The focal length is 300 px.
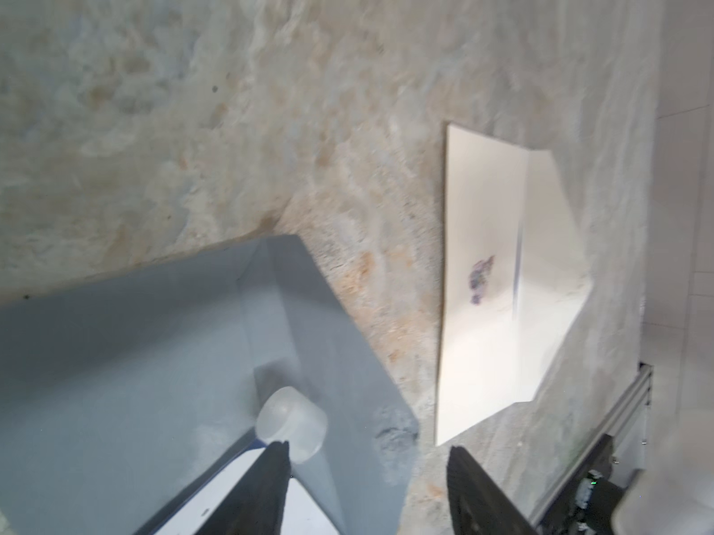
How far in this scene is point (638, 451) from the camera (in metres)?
0.54

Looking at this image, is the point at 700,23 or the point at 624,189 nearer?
the point at 624,189

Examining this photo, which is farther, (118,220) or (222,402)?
(222,402)

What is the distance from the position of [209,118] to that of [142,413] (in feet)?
0.39

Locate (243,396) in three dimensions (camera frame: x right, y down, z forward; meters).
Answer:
(-0.055, 0.060, 0.146)

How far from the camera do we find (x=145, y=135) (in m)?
0.12

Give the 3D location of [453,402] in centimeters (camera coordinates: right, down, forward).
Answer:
(7.7, 10.2, 23.0)

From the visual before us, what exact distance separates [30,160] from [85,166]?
14 mm

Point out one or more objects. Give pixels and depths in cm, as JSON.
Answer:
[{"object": "translucent cap", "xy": [290, 424], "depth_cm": 15.5}]

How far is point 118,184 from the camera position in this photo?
0.388 ft

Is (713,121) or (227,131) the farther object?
(713,121)

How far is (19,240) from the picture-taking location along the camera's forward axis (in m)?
0.10

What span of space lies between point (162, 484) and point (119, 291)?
0.267 feet

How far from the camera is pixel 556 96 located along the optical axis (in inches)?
11.13

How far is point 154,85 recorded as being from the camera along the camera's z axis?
4.83 inches

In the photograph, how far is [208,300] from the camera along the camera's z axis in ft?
0.44

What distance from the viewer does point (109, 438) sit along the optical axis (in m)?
0.12

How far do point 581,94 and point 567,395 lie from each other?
319 millimetres
